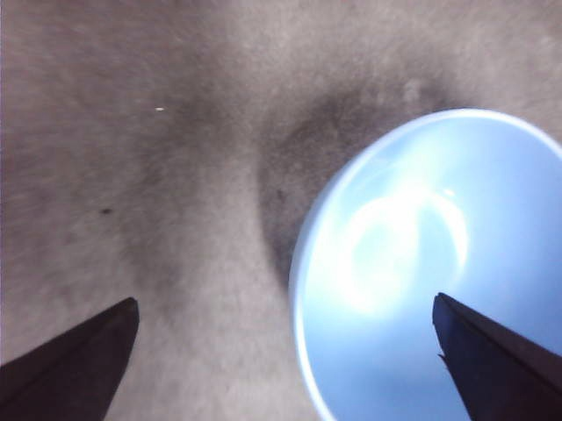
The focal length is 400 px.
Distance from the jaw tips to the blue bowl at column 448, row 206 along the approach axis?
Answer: 8.0 centimetres.
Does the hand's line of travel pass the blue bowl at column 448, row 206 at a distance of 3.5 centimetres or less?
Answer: No.
